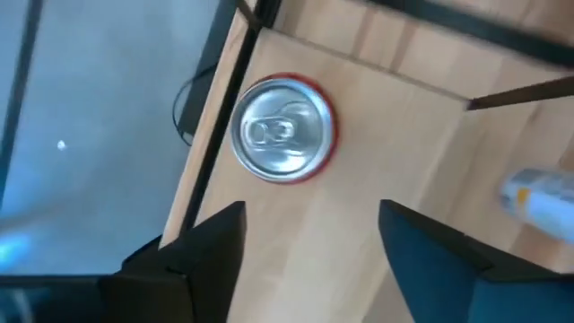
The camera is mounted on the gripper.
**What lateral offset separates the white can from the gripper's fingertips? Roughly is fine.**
right: 202mm

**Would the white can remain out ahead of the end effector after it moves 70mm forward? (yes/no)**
yes

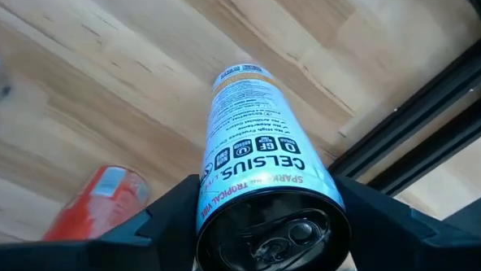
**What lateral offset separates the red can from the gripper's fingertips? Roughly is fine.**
left: 134mm

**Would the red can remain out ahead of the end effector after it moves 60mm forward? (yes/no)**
yes

